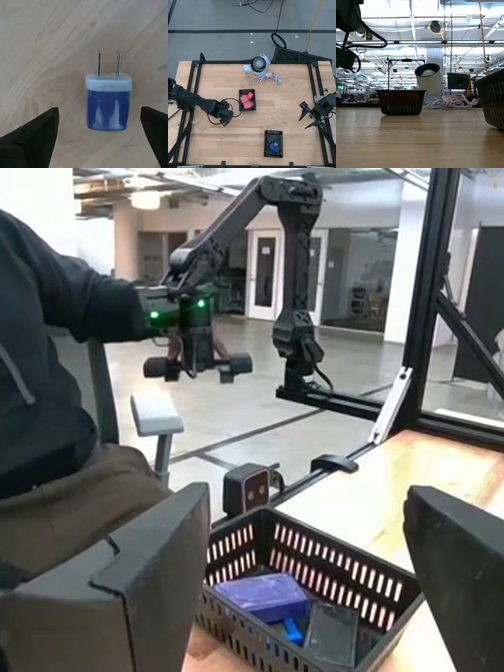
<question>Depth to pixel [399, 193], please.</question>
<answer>Roughly 4318mm</answer>
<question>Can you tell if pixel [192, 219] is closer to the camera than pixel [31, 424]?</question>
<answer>Nope</answer>
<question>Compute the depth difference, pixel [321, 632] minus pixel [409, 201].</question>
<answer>Roughly -4029mm</answer>
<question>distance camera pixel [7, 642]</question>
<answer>Roughly 37mm</answer>
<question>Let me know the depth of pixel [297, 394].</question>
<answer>Roughly 941mm</answer>
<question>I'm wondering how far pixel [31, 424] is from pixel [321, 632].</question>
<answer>Roughly 365mm</answer>
